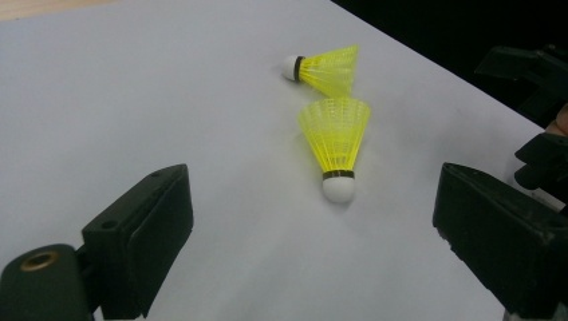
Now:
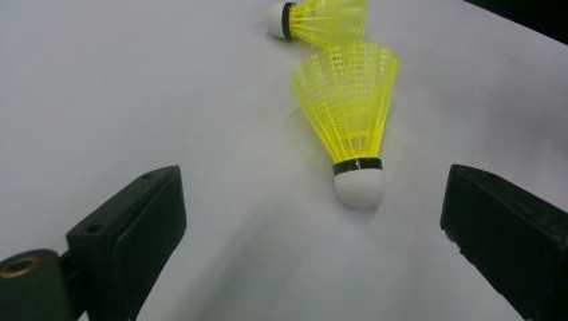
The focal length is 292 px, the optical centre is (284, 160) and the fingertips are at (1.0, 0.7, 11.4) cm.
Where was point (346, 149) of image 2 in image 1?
[332, 163]
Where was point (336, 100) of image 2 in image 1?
[328, 132]
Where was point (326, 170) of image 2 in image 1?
[317, 176]
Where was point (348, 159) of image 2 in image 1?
[332, 170]
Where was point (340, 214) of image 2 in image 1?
[324, 206]
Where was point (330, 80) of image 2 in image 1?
[325, 119]
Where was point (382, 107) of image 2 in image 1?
[357, 139]
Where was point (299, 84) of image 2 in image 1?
[305, 118]
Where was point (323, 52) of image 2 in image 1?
[322, 100]
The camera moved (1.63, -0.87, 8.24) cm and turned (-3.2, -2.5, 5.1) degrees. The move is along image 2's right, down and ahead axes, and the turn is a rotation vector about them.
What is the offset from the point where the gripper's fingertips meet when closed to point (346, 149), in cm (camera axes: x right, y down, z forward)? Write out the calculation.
Same point in image 1: (332, 163)
Lens distortion: small
Corrected for the turn = (332, 163) rotated by (3.2, 2.5, -5.1) degrees = (345, 142)
Disparity in y = 142 − 149 = -7 px, too small to triangulate
Depth by eye ≈ 15.6 cm
Right of the camera = (x − centre x) × depth ÷ focal length = (346 − 284) × 15.6 ÷ 292 = 3.3 cm
Down from the camera = (y − centre y) × depth ÷ focal length = (149 − 160) × 15.6 ÷ 292 = -0.6 cm
Offset = (right, down, depth) − fingertips = (3.3, -0.6, 15.6) − (1.0, 0.7, 11.4) = (2.3, -1.3, 4.2) cm
Between the fingers? no
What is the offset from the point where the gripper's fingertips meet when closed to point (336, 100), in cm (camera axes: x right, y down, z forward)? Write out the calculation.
Same point in image 1: (328, 132)
Lens distortion: small, but the parallax is too slight for a reliable depth
Depth by eye ≈ 15.7 cm
Right of the camera = (x − centre x) × depth ÷ focal length = (336 − 284) × 15.7 ÷ 292 = 2.8 cm
Down from the camera = (y − centre y) × depth ÷ focal length = (100 − 160) × 15.7 ÷ 292 = -3.2 cm
Offset = (right, down, depth) − fingertips = (2.8, -3.2, 15.7) − (1.0, 0.7, 11.4) = (1.8, -3.9, 4.3) cm
Between the fingers? no
